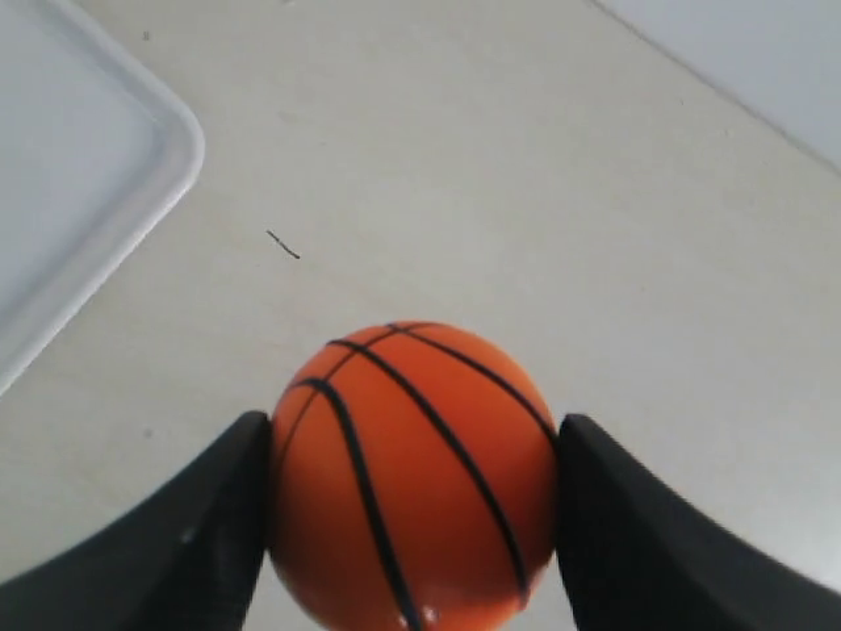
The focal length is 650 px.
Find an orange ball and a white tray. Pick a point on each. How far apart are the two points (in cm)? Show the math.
Orange ball: at (415, 467), depth ≈ 9.6 cm
White tray: at (103, 147), depth ≈ 32.1 cm
Gap in the image plane ≈ 18.2 cm
Depth gap = 32.1 - 9.6 = 22.5 cm
Total distance = sqrt(gap in the image plane^2 + depth gap^2) = sqrt(18.2^2 + 22.5^2) = 28.9 cm
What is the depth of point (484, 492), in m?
0.088
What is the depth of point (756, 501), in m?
0.448
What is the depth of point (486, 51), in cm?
39.6
